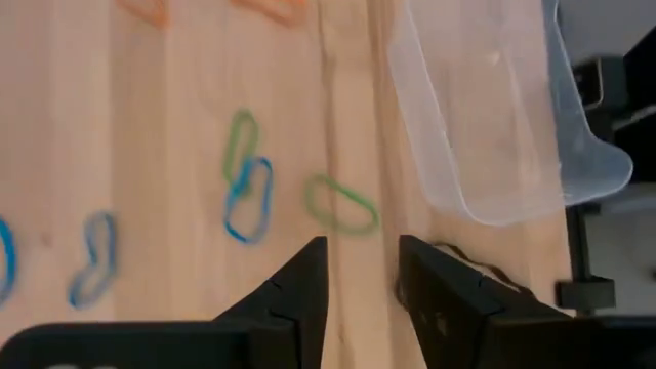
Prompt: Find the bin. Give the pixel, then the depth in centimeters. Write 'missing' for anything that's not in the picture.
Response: (492, 103), 31.8 cm

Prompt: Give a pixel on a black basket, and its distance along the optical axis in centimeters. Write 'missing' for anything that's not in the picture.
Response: missing

